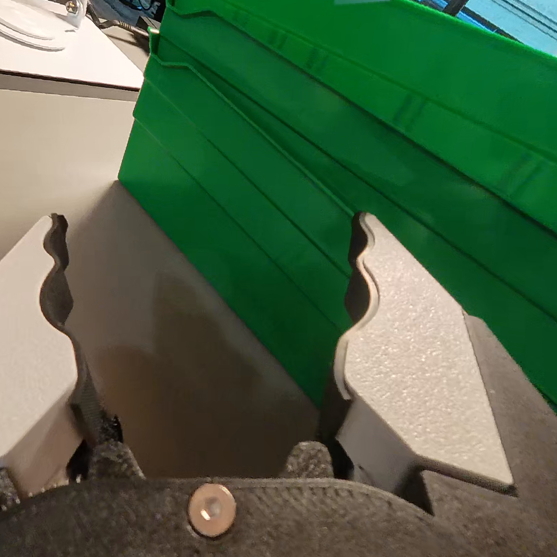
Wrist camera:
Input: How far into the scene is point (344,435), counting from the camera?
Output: Approx. 7.8 centimeters
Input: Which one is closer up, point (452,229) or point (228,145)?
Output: Point (452,229)
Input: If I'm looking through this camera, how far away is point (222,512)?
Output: Approx. 5.4 centimeters
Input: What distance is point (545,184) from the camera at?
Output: Approx. 14.0 centimeters
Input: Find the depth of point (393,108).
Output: Approx. 15.3 centimeters
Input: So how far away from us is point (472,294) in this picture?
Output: Approx. 16.4 centimeters
